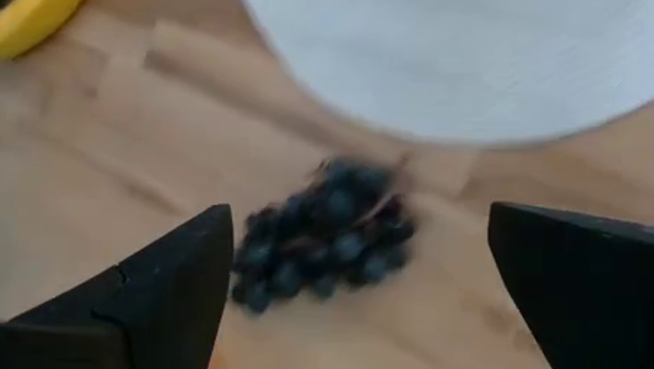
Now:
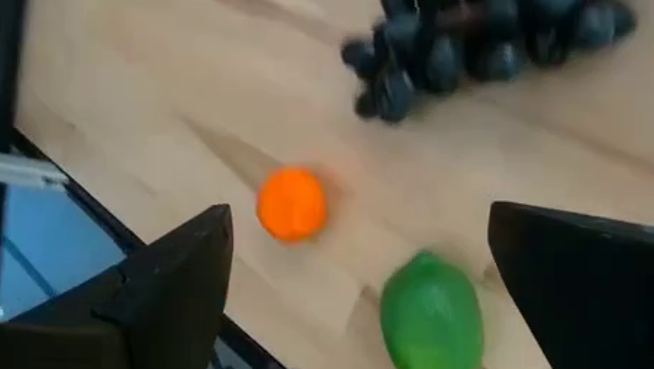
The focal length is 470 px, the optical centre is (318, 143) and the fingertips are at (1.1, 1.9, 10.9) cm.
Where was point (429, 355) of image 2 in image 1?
out of view
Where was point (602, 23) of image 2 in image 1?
[377, 268]
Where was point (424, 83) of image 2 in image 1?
[275, 290]
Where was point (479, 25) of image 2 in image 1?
[305, 259]
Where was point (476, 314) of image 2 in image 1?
out of view
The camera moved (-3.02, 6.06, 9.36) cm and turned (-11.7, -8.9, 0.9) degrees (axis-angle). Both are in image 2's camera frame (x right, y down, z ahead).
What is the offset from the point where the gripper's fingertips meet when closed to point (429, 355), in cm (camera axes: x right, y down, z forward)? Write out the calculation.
Match in image 1: out of view, so can't triangulate
Estimated depth ≈ 21.4 cm
Right of the camera = (x - centre x) × depth / focal length = (429 - 318) × 21.4 / 470 = 5.1 cm
Down from the camera = (y - centre y) × depth / focal length = (355 - 143) × 21.4 / 470 = 9.7 cm
Offset = (right, down, depth) - fingertips = (5.1, 9.7, 21.4) - (1.1, 1.9, 10.9) = (4.0, 7.8, 10.5) cm
Would the fingertips close on that exact spot? no
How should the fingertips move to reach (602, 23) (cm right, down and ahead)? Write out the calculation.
Match in image 1: (377, 268)
Lens distortion: small
With the camera's turn undone = (377, 268) rotated by (11.7, 8.9, -0.9) degrees = (451, 170)
Shift in x = 451 - 602 = -151 px
Pixels from centre = 451 - 318 = 133 px
Depth = (focal length × move right - pixels from centre × move ahead) / shift = (470 × (-3.02) - 133 × 9.36) / (-151) = (-1419.4 - 1244.88) / (-151) = -2664.28 / (-151) = 17.6 cm
Right of the camera ≈ 10.8 cm
Down from the camera ≈ -4.5 cm
Offset = (right, down, depth) - fingertips = (10.8, -4.5, 17.6) - (1.1, 1.9, 10.9) = (9.7, -6.4, 6.7) cm
Would the fingertips close on that exact spot? no
